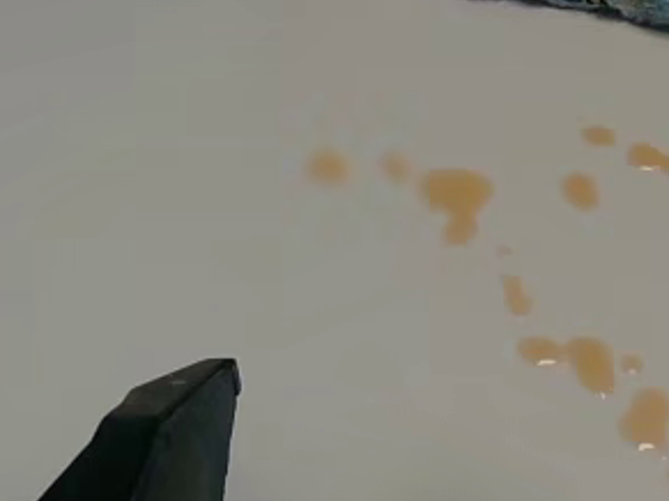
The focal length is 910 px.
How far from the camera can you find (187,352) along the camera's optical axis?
0.909 feet

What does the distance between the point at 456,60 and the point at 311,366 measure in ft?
0.495

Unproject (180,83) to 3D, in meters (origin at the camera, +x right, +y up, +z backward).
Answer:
(-0.056, 0.061, -0.356)

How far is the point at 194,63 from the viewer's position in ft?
1.192

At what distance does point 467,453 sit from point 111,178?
157mm

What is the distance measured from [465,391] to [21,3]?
0.806ft

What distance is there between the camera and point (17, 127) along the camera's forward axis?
34.2cm

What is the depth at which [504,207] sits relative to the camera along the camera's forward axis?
0.312 meters

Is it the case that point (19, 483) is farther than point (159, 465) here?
Yes

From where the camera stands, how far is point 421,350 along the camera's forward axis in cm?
27.5

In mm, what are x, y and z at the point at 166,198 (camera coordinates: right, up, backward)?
(-56, 17, -318)

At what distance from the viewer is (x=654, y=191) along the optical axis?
0.315 m

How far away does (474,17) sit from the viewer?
14.92 inches

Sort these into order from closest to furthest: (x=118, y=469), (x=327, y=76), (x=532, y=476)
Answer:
(x=118, y=469)
(x=532, y=476)
(x=327, y=76)

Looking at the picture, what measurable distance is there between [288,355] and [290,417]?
2.1 cm

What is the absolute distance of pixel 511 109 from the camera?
1.127ft

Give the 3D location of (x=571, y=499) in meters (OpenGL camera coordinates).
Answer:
(0.065, -0.069, -0.240)

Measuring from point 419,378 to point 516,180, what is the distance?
9.0 cm

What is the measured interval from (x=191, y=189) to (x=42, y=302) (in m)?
0.063

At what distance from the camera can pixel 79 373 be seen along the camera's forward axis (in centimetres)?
27.4

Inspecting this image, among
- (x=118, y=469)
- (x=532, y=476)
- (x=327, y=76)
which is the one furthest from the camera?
(x=327, y=76)

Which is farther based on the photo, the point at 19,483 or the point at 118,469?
the point at 19,483

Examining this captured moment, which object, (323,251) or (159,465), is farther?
(323,251)
